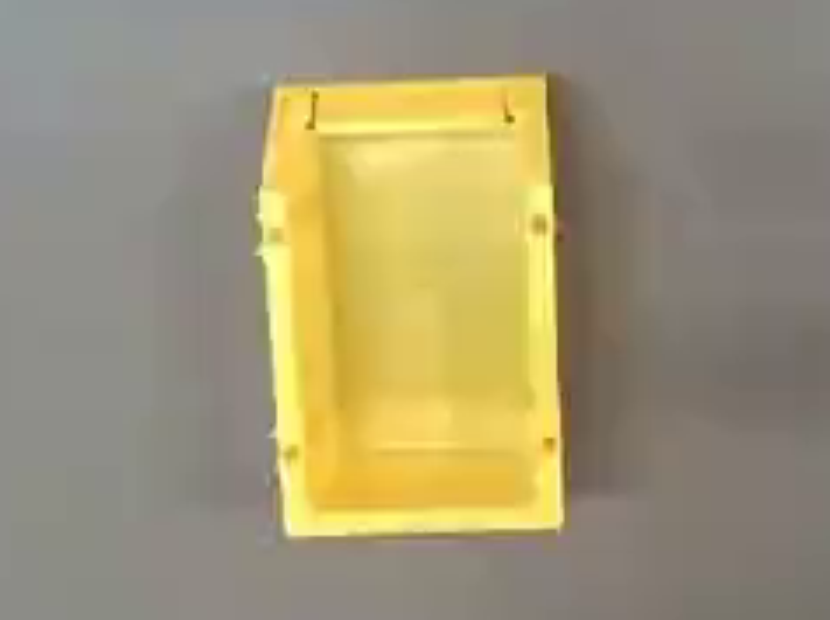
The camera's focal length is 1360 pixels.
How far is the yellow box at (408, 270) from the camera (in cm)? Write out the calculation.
Actual size: about 18.6 cm
Edge pixels: (401, 81), (420, 533)
Apparent size = sqrt((420 - 401)^2 + (533 - 81)^2) = 452 px
Depth = focal length * actual size / apparent size = 1360 * 18.6 / 452 = 56.0 cm
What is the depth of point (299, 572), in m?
0.632
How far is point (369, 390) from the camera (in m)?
0.614
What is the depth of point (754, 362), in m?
0.611
